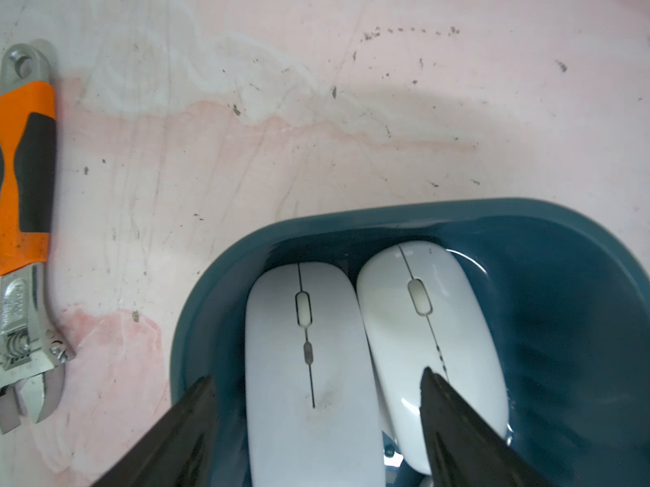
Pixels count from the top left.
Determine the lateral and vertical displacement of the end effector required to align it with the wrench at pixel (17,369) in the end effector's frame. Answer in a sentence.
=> Aligning the claw with the wrench at pixel (17,369) in gripper coordinates takes 166 millimetres left and 41 millimetres down.
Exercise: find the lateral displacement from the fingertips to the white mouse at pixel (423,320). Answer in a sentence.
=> The side-to-side move that centers the gripper on the white mouse at pixel (423,320) is 49 millimetres right.
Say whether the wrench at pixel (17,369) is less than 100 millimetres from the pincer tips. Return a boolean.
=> False
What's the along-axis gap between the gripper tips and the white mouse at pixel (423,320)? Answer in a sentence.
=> Ignoring sideways offset, the white mouse at pixel (423,320) is ahead of the fingertips along the approach axis by 35 millimetres.
